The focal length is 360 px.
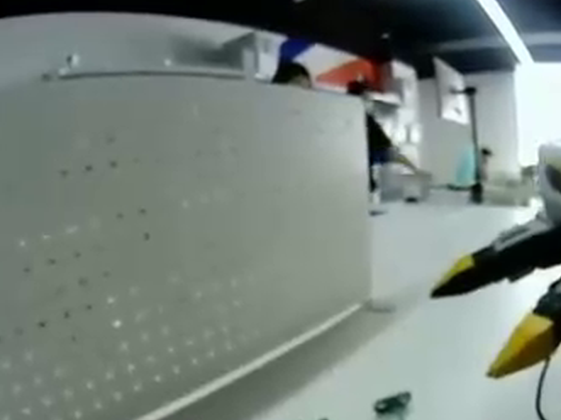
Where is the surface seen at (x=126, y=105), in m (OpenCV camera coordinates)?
(-0.155, -0.109, 0.331)

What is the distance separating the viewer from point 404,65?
15.551ft

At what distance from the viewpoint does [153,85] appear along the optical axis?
0.35 m

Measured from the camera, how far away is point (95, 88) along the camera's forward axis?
0.31 meters

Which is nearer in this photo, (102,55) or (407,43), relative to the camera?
(102,55)

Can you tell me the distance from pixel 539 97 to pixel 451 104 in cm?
358.0

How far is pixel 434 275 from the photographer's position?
739 mm

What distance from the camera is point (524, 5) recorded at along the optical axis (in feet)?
9.35

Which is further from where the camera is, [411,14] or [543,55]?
[543,55]

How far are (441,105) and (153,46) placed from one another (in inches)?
89.89

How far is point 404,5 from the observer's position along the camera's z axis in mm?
3365

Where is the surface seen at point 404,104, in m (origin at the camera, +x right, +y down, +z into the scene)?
(1.636, -1.498, 4.603)

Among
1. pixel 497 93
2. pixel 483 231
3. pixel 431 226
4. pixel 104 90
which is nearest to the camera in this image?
pixel 104 90

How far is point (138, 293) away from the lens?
0.34 metres

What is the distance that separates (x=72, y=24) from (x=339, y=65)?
3.10 metres

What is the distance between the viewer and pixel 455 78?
2.04 metres

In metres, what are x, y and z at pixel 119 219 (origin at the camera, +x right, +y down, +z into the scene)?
(-0.158, 0.004, 0.331)

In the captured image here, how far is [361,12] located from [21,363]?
13.469ft

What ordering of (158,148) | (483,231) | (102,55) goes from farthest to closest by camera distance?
(102,55), (483,231), (158,148)

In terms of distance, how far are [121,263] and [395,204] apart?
1907 millimetres

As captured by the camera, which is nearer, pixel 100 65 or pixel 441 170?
pixel 100 65

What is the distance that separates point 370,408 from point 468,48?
18.120 feet

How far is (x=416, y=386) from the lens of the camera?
1.175 ft
